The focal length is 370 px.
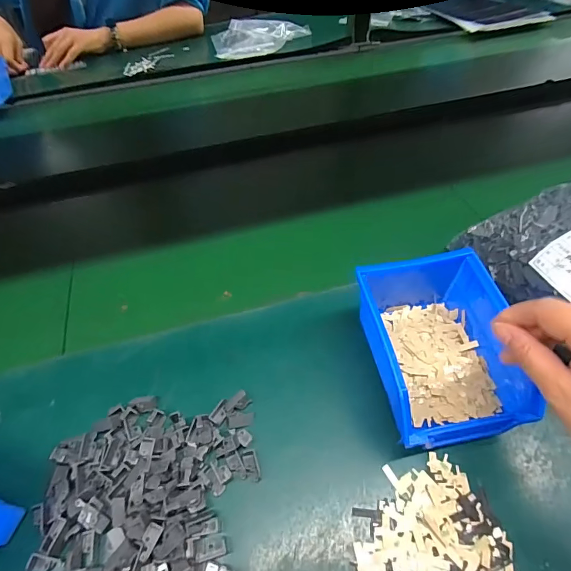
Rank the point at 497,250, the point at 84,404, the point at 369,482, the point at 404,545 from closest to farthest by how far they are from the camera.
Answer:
1. the point at 404,545
2. the point at 369,482
3. the point at 84,404
4. the point at 497,250

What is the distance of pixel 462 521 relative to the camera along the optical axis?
268 millimetres

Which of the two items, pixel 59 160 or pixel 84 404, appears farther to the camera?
pixel 59 160

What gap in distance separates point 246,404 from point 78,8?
1.100 m

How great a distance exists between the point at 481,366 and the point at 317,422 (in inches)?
5.90

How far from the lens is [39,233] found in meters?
0.635

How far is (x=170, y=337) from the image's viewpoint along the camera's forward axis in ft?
1.225

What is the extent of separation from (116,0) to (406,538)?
122.0cm

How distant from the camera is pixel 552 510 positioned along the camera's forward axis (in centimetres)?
27.4

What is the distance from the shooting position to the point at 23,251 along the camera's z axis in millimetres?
617

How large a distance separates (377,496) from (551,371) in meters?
0.153

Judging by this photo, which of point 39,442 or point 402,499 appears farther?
point 39,442

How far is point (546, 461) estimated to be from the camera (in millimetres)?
291

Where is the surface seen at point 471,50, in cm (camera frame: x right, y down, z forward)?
(46.9, -59.1, 94.3)

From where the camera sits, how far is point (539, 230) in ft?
1.151

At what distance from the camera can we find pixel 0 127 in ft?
2.618

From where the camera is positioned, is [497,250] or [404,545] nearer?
[404,545]

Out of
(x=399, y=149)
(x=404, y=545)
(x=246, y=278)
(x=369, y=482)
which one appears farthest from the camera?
(x=399, y=149)

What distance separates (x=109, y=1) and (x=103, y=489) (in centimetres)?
112.4

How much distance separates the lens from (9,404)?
0.335 m

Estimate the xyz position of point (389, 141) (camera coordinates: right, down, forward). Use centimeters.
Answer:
(26.1, -36.3, 94.3)

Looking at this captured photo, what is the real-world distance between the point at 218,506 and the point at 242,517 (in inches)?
0.77

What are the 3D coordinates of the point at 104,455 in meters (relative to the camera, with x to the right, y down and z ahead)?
(-0.144, 0.135, 0.298)
